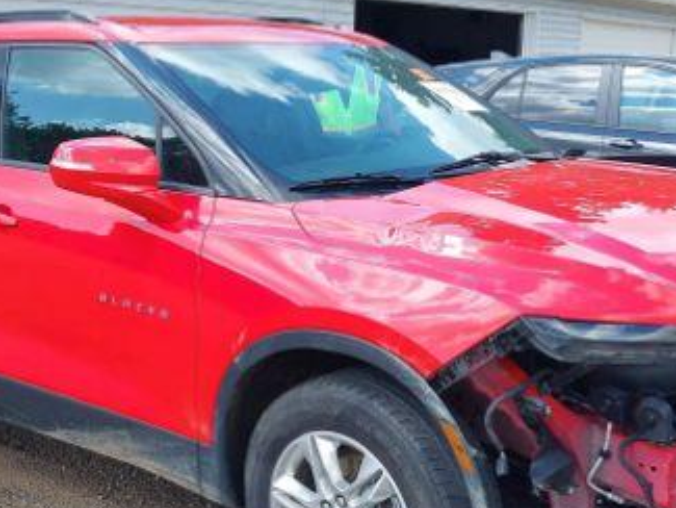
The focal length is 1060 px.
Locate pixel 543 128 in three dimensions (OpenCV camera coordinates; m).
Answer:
(1.63, -0.99, 8.41)

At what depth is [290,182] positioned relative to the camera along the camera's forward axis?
3.35 metres

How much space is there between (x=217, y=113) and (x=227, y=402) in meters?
0.95

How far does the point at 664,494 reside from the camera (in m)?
2.66

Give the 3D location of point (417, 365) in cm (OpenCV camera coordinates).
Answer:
(21, 29, 278)

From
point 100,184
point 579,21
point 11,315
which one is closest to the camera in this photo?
point 100,184

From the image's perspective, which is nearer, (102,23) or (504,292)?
(504,292)

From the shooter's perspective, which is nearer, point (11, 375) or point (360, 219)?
point (360, 219)

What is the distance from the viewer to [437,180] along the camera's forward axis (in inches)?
139

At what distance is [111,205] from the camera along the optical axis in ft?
11.8

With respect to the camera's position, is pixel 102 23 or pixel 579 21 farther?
pixel 579 21

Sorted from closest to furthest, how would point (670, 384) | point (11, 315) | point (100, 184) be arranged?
point (670, 384) < point (100, 184) < point (11, 315)

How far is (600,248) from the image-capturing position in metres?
2.86

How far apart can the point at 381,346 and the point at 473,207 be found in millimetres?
597

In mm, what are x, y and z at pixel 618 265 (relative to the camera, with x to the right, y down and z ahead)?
(742, 30, 2771)

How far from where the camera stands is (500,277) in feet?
9.07

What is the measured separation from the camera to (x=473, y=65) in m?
9.21

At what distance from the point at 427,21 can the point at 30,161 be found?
52.4 ft

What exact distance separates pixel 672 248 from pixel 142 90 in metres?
1.82

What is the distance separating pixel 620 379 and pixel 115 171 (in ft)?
5.39

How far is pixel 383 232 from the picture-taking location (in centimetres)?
303

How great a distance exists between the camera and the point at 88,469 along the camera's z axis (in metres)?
4.57

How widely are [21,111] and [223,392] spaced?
1492 mm
